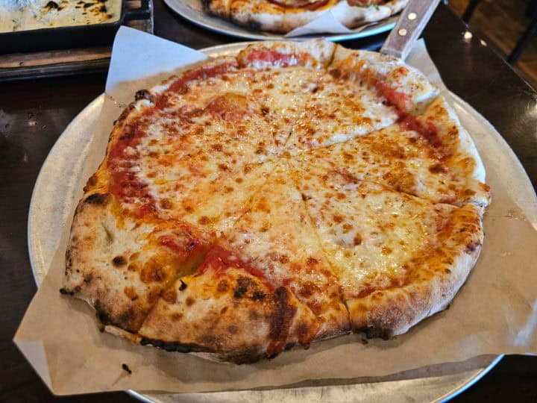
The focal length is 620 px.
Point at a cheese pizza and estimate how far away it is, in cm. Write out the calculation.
Location: (280, 204)
Edges: (68, 249), (479, 163)
Size in the image = √((479 - 68)² + (249 - 163)²) = 420 px
True size ≈ 29.0 cm
Depth = focal length · true size / size in the image = 620 · 29.0 / 420 = 42.8 cm
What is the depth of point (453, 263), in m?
0.38
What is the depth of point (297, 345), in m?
0.36
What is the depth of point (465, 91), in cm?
57.1
